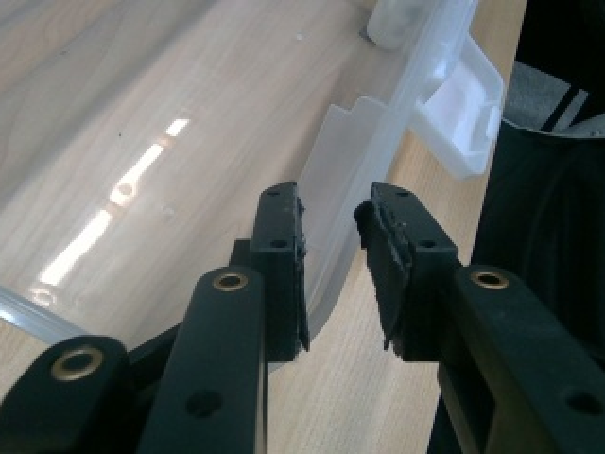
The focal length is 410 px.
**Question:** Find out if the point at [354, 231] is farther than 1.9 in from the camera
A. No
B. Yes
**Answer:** B.

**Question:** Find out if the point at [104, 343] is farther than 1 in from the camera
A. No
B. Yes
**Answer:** B.

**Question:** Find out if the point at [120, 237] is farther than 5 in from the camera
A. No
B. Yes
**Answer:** B.

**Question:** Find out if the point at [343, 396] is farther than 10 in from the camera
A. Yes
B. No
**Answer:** B.

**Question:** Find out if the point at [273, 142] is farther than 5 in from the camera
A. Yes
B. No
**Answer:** A.

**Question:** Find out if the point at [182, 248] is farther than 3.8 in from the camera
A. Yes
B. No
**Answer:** A.

